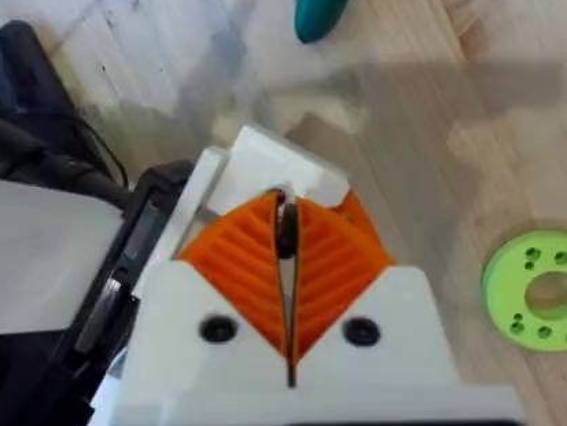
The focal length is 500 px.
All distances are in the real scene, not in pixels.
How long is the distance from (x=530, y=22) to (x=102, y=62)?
1.040 feet

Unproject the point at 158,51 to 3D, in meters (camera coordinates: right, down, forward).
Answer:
(-0.097, -0.126, 0.387)

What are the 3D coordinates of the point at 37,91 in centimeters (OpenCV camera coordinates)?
(-19.8, -9.8, 40.0)

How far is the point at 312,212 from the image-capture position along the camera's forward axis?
0.167 m

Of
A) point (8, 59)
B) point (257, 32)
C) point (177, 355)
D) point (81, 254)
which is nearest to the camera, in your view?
point (177, 355)

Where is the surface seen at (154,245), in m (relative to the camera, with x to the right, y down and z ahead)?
(-0.054, 0.014, 0.211)

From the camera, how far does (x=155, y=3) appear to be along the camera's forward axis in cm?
37.8

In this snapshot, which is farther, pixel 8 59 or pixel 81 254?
pixel 8 59

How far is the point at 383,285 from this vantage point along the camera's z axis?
0.134 metres

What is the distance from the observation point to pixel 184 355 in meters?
0.112

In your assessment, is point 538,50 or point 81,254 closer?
point 81,254

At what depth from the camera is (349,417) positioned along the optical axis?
0.093 meters

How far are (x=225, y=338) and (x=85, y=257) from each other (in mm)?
107

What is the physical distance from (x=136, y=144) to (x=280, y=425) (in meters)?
0.352

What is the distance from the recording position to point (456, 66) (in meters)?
0.352

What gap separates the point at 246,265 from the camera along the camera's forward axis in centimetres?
14.4

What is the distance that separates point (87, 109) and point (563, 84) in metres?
0.359

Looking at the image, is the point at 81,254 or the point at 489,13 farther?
the point at 489,13

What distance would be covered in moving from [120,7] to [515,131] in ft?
1.013

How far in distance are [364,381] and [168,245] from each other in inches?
4.94

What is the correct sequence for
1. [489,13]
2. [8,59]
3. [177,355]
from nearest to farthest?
[177,355] < [489,13] < [8,59]

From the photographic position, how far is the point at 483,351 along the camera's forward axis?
0.400m

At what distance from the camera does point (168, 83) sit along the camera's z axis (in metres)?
0.392
